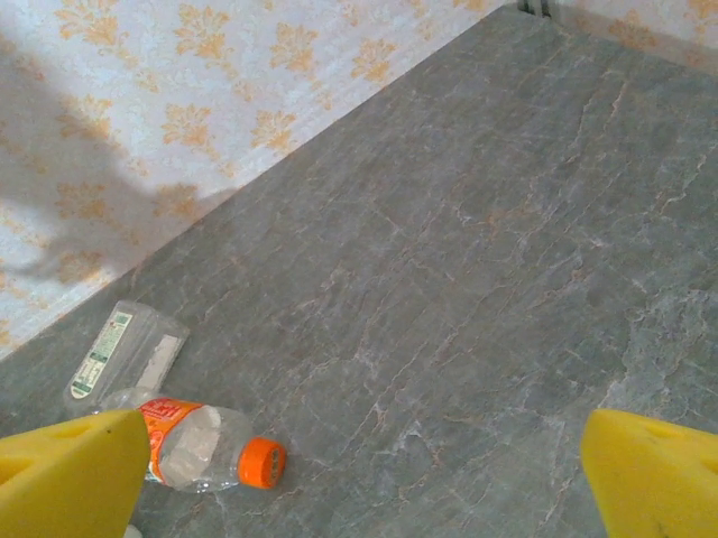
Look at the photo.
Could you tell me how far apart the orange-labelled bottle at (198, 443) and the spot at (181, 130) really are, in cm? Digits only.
33.1
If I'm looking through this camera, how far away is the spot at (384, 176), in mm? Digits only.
440
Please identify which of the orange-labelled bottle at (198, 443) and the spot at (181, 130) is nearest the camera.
orange-labelled bottle at (198, 443)
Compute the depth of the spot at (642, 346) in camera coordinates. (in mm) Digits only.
259
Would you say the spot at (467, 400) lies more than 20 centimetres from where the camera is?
Yes.
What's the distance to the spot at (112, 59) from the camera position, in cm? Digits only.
40.9
